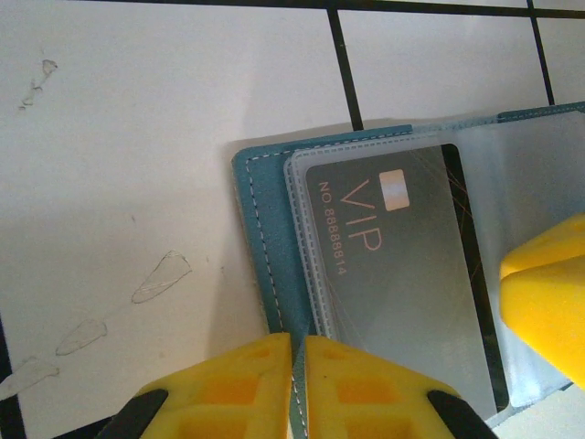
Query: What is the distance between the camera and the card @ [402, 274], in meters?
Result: Roughly 0.104 meters.
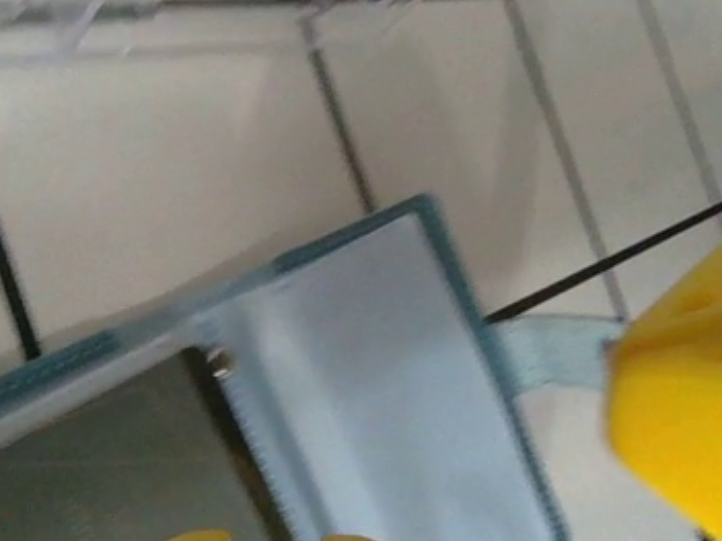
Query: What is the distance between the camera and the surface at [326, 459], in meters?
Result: Roughly 0.176 meters.
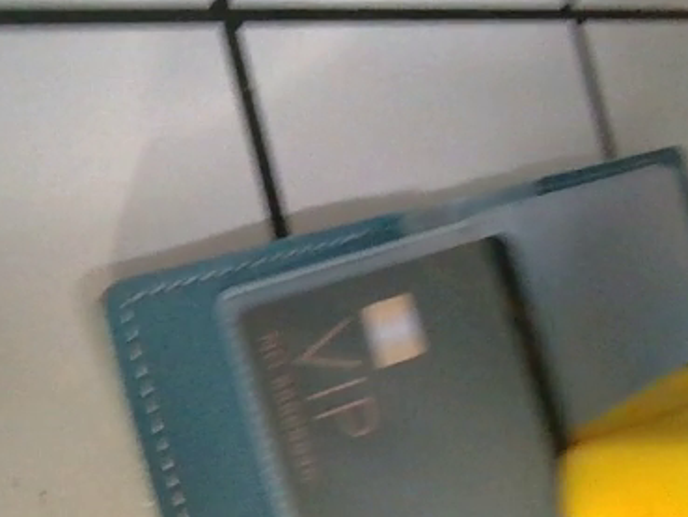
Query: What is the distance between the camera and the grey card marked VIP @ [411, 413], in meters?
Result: Roughly 0.131 meters.
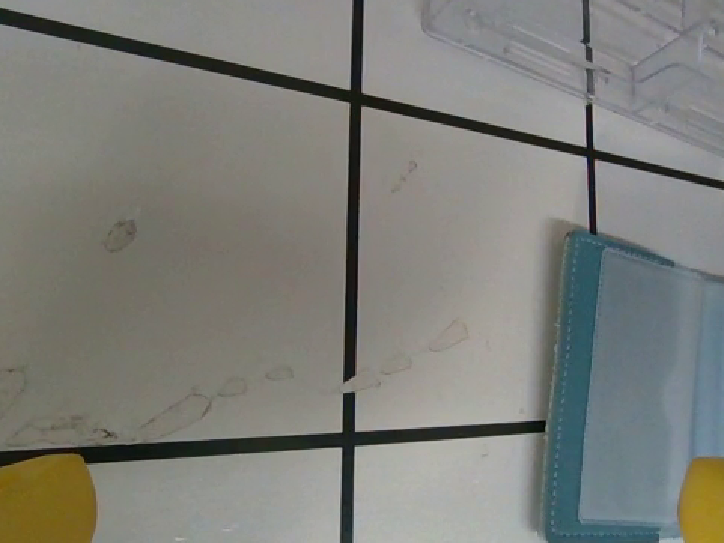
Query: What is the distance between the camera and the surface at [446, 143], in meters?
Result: Roughly 0.193 meters.
